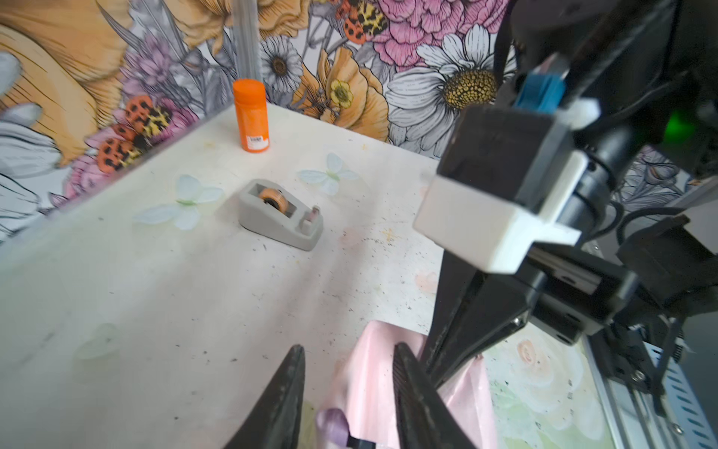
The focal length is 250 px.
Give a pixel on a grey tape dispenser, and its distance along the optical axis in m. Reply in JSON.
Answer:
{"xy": [281, 211], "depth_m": 0.349}

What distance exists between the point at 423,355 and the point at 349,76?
59.0 centimetres

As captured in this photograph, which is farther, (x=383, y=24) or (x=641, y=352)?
(x=383, y=24)

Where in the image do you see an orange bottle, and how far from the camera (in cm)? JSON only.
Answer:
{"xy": [251, 116], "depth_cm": 43.4}

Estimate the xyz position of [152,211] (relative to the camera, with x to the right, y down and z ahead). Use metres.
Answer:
(-0.286, -0.006, 0.365)

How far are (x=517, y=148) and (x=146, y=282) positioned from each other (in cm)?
37.9

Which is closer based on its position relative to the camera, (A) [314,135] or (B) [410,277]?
(B) [410,277]

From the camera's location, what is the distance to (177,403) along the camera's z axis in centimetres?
23.3

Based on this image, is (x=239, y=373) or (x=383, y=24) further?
(x=383, y=24)

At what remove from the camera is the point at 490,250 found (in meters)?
0.072

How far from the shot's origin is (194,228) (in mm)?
357

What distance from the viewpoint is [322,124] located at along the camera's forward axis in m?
0.591

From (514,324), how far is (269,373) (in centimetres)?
23.1

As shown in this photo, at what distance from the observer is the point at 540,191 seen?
0.231 feet

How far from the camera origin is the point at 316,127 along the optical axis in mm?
581

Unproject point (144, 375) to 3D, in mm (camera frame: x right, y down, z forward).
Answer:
(-197, 144, 242)

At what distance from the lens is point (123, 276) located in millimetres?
299

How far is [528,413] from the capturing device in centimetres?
27.2

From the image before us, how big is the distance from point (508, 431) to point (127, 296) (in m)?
0.433
